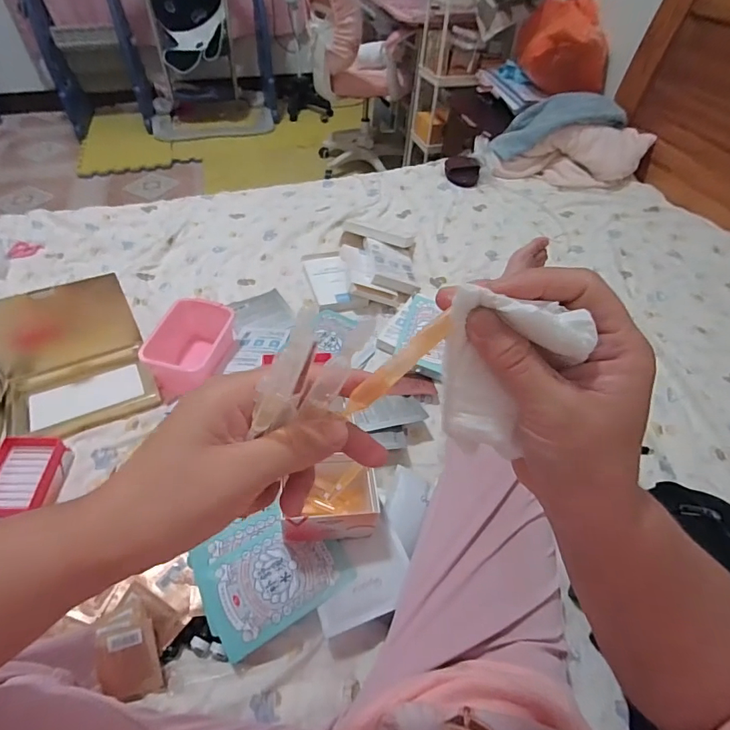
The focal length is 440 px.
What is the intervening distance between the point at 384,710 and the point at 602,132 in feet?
4.957

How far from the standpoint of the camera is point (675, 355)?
35.03 inches

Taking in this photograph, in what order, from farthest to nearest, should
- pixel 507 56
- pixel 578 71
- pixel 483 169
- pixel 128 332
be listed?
pixel 507 56
pixel 578 71
pixel 483 169
pixel 128 332

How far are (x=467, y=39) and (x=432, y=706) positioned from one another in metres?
2.081

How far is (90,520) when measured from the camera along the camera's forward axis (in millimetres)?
157

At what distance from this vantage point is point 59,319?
27.85 inches

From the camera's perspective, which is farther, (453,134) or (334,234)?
(453,134)

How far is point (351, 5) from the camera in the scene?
1.744 m

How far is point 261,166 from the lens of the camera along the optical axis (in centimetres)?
241.2

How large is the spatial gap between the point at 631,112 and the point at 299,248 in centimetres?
116.2

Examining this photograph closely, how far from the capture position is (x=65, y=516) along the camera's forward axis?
15.6 cm

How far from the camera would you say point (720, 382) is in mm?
828

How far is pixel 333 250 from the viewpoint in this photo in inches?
41.30

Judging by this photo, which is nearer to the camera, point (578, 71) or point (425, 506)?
point (425, 506)

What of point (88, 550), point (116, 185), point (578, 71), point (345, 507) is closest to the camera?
point (88, 550)

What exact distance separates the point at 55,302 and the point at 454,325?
0.731 m

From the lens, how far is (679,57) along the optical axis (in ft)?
4.142

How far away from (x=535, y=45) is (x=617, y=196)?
25.33 inches

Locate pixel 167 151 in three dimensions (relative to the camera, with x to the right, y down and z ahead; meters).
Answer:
(-1.127, -1.214, 2.473)

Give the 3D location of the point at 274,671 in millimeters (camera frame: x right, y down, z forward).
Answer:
(-105, 355, 505)

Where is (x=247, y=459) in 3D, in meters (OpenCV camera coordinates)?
(-0.045, 0.036, 0.167)

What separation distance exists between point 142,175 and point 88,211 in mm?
1364

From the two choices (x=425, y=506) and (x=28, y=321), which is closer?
(x=425, y=506)
